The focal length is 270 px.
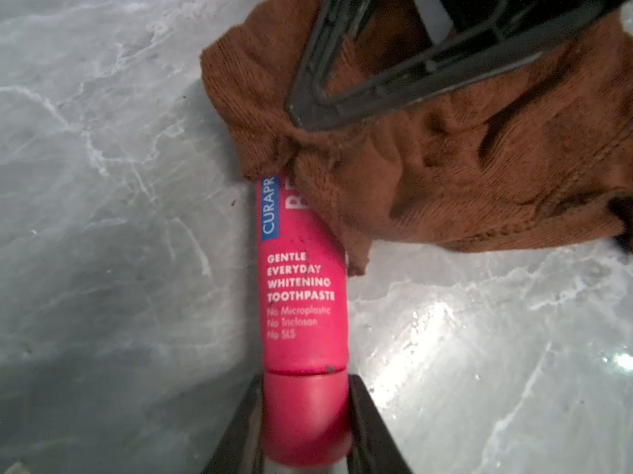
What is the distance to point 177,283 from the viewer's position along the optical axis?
0.330 ft

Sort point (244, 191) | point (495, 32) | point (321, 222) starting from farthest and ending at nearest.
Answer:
point (244, 191) > point (321, 222) > point (495, 32)

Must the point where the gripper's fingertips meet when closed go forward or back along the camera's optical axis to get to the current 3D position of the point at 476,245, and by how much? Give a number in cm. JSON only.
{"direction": "forward", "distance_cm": 1.8}

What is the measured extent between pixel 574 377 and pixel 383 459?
0.342ft

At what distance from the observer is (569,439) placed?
106 millimetres

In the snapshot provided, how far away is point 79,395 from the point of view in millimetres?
90

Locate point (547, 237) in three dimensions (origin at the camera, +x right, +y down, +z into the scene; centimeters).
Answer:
(10.0, 0.0, 11.6)

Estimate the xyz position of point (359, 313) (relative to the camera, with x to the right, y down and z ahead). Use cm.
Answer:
(1.7, 2.8, 10.6)

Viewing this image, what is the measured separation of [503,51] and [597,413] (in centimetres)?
13.7

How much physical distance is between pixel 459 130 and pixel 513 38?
49mm

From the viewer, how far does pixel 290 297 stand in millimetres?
84

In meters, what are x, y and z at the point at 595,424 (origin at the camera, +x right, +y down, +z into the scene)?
(0.113, 0.071, 0.108)

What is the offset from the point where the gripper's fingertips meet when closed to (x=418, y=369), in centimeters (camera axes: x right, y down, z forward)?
(4.1, -0.2, 0.9)

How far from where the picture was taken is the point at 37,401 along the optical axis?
0.088m

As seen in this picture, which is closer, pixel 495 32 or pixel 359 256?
pixel 495 32

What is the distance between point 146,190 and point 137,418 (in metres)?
0.078

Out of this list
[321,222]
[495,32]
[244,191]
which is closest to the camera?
[495,32]

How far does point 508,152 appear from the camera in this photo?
0.114m

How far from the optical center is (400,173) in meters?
0.098

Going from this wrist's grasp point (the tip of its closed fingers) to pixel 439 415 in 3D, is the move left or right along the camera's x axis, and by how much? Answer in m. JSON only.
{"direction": "right", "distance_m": 0.048}

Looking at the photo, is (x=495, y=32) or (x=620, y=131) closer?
(x=495, y=32)

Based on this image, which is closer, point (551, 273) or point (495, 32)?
point (495, 32)

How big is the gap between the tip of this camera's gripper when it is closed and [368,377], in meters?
0.022

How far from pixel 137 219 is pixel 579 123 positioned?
194mm

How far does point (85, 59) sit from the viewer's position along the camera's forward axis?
115 millimetres

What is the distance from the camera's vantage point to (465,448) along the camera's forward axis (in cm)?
10.0

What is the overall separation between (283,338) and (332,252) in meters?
0.030
